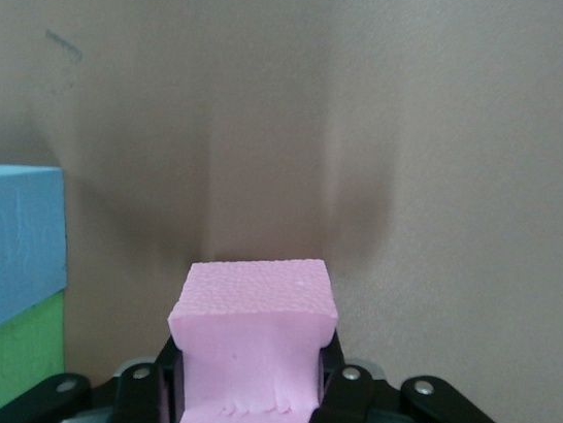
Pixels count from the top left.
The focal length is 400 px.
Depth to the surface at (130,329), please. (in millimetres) 200 mm.
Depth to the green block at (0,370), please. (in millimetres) 165 mm.
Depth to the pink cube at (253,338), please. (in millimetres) 132 mm.
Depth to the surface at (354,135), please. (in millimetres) 175 mm.
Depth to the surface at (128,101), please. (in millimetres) 181 mm.
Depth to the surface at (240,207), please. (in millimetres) 184 mm.
